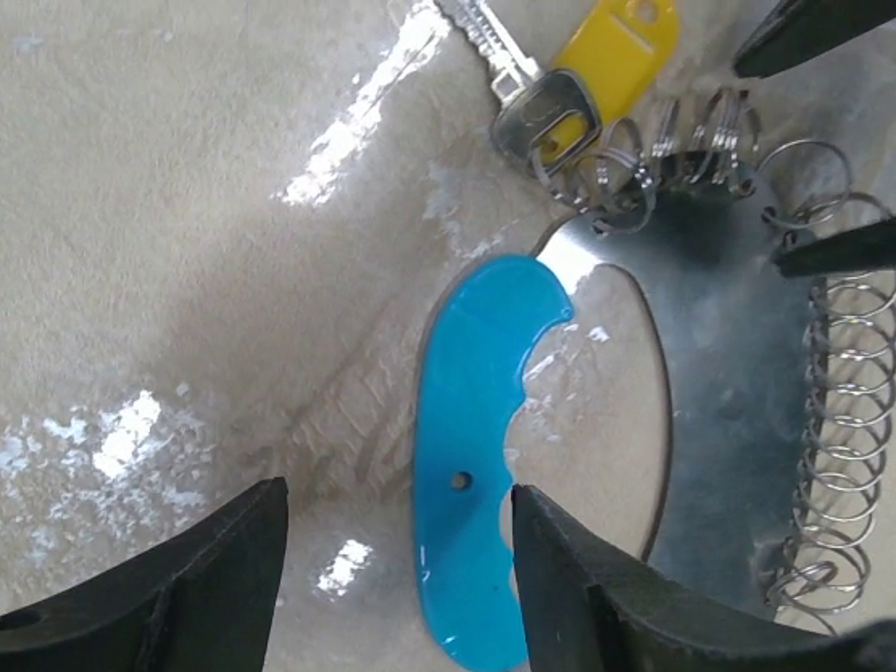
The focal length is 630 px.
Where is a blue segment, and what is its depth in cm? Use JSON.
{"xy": [489, 329], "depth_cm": 15.9}
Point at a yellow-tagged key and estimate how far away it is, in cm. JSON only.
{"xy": [621, 47], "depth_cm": 15.1}
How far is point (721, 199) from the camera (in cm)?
16.6
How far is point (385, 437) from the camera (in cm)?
16.3
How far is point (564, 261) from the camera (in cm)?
16.1
